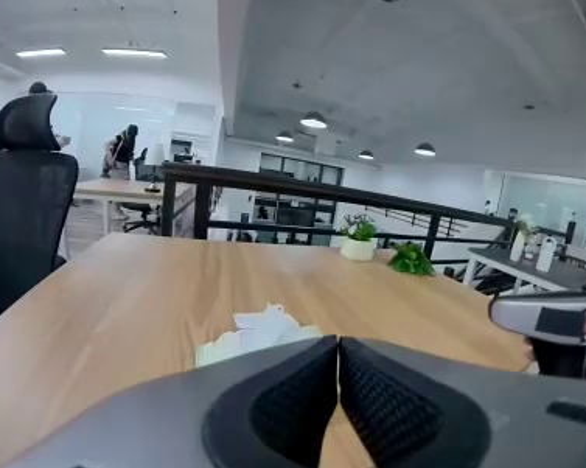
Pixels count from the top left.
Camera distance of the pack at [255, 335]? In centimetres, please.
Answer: Roughly 29 cm.
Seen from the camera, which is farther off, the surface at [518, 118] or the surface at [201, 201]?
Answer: I'd go with the surface at [518, 118].
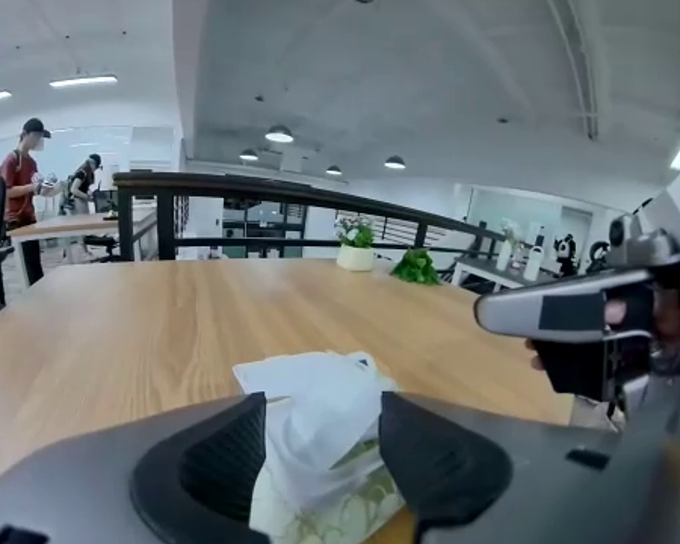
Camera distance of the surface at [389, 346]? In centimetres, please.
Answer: Roughly 34 cm.
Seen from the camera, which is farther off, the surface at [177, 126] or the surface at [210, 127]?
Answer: I'd go with the surface at [210, 127].
